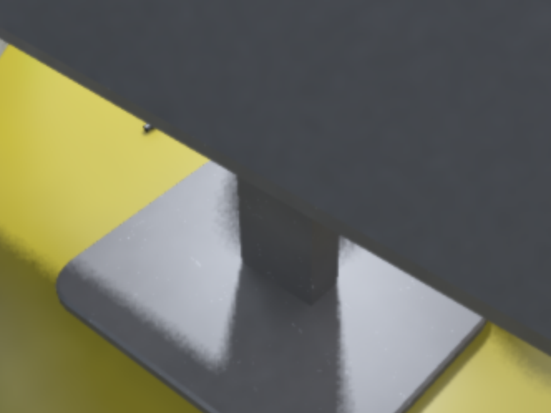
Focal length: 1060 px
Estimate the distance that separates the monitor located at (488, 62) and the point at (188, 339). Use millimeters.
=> 265
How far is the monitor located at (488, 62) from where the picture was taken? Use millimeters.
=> 412
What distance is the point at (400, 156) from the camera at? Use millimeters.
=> 477
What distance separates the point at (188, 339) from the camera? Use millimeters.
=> 600
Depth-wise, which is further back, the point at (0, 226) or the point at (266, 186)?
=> point at (0, 226)
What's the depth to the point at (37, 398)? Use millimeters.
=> 584
